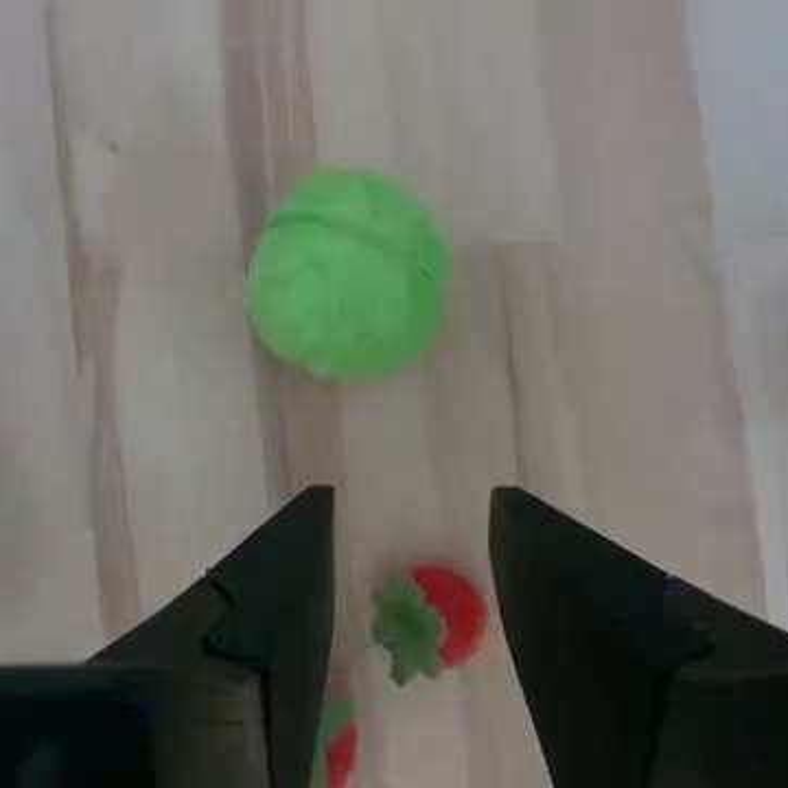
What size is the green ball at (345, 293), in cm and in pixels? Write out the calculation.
Physical size ≈ 4.9 cm
Opposite edges: (330, 378), (367, 174)
Size in pixels = √((367 - 330)² + (378 - 174)²) = 207 px
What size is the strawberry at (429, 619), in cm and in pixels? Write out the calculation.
Physical size ≈ 2.9 cm
Opposite edges: (380, 643), (481, 595)
Size in pixels = √((481 - 380)² + (643 - 595)²) = 112 px
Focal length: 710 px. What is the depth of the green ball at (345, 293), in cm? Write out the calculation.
Depth = focal length × physical size / size in pixels = 710 × 4.9 / 207 = 16.8 cm
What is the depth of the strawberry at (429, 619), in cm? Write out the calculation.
Depth = focal length × physical size / size in pixels = 710 × 2.9 / 112 = 18.4 cm
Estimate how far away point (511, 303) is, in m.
0.202
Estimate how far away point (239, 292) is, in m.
0.196
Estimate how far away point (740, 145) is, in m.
0.210
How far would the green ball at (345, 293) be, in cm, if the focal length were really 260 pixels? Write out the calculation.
Depth = focal length × physical size / size in pixels = 260 × 4.9 / 207 = 6.2 cm
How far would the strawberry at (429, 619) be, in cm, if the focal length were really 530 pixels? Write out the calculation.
Depth = focal length × physical size / size in pixels = 530 × 2.9 / 112 = 13.7 cm
